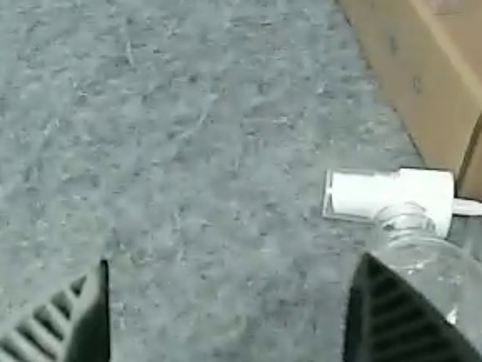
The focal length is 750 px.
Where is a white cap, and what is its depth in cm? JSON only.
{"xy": [357, 196], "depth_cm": 24.3}
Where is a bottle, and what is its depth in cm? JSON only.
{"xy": [439, 269], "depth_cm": 22.6}
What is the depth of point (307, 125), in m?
0.27
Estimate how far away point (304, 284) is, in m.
0.23
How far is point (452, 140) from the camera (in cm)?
23.5
